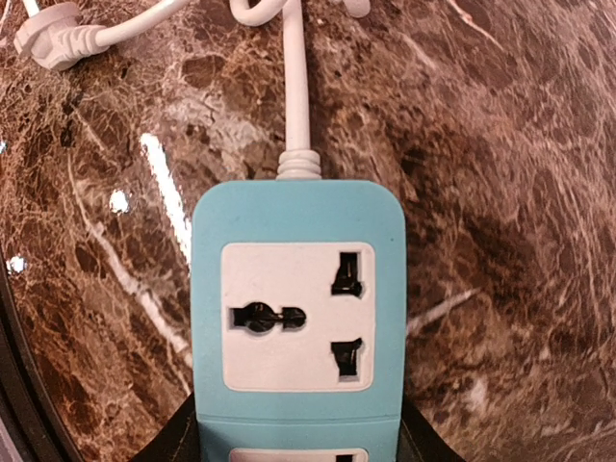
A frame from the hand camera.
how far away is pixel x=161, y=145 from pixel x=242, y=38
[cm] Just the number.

5.1

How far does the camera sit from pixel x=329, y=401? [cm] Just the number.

7.1

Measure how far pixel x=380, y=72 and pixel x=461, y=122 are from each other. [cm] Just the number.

3.4

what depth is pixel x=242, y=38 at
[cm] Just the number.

11.1

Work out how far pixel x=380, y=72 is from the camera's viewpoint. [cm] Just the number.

10.6

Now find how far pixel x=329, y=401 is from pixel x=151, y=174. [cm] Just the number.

9.4

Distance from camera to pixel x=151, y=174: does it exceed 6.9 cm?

Yes

